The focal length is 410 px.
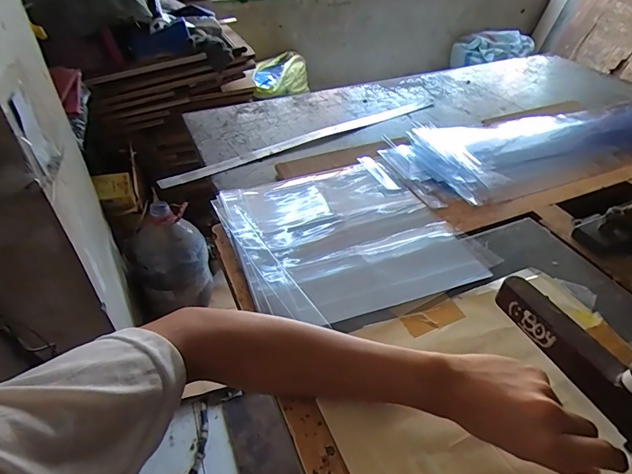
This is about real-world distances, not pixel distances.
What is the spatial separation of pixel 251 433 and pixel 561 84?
4.103 feet

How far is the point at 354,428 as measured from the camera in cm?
36.1

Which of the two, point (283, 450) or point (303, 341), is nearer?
point (303, 341)

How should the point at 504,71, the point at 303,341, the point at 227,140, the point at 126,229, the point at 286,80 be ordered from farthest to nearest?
the point at 286,80
the point at 126,229
the point at 504,71
the point at 227,140
the point at 303,341

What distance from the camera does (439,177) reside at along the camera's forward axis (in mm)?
660

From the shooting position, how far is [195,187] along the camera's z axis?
5.216 ft

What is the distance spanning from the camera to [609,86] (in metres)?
1.033

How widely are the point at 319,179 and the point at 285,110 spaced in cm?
30.1

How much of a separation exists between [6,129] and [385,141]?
609 mm

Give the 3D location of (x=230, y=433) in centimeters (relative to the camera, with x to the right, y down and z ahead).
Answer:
(-25.1, 57.4, 119.9)

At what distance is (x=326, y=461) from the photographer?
0.346m

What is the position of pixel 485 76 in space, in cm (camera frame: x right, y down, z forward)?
(43.0, -40.9, 104.4)

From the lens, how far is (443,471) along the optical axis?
1.105ft

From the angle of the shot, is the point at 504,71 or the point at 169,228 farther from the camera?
the point at 169,228

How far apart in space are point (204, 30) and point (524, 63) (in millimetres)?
1072

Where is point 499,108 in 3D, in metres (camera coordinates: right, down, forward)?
(0.403, -0.283, 0.904)

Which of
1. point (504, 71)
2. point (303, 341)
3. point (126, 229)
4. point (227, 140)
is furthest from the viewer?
point (126, 229)

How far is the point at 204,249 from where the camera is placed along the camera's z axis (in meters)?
1.456

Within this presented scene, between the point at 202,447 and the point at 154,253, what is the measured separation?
0.584 m

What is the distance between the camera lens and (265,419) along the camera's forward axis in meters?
1.214

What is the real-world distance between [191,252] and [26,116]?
729 millimetres

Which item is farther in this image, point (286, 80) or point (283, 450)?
point (286, 80)

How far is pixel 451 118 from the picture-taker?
0.865 metres
